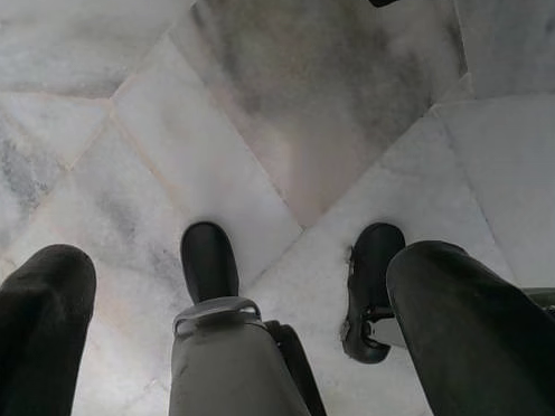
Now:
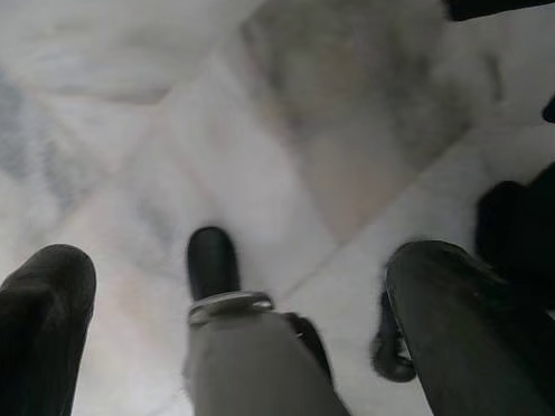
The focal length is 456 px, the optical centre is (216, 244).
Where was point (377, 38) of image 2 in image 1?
[332, 14]
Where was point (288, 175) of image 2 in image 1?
[247, 161]
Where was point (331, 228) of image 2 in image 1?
[295, 213]
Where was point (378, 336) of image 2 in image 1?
[347, 318]
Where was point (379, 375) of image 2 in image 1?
[350, 357]
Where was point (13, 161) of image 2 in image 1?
out of view
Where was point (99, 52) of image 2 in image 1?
[48, 45]
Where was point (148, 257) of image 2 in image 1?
[112, 251]
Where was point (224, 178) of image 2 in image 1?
[183, 167]
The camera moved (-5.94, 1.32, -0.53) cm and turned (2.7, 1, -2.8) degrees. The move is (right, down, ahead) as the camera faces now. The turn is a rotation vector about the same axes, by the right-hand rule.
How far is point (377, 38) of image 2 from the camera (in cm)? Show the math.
In image 1: (332, 14)
Lens distortion: small
Without the rotation = (332, 14) rotated by (-2.7, -1, 2.8) degrees = (331, 47)
Parallax in x = 331 − 377 = -46 px
Pixels from centre = 331 − 216 = 115 px
Depth = (focal length × move right − pixels from centre × move ahead) ÷ parallax = (456 × (-5.94) − 115 × (-0.53)) ÷ (-46) = (-2708.64 − (-60.95)) ÷ (-46) = -2647.69 ÷ (-46) = 57.6 cm
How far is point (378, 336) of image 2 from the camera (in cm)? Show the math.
In image 1: (347, 318)
Lens distortion: small
Without the rotation = (347, 318) rotated by (-2.7, -1, 2.8) degrees = (335, 346)
Parallax in x = 335 − 378 = -43 px
Pixels from centre = 335 − 216 = 119 px
Depth = (focal length × move right − pixels from centre × move ahead) ÷ parallax = (456 × (-5.94) − 119 × (-0.53)) ÷ (-43) = (-2708.64 − (-63.07)) ÷ (-43) = -2645.57 ÷ (-43) = 61.5 cm
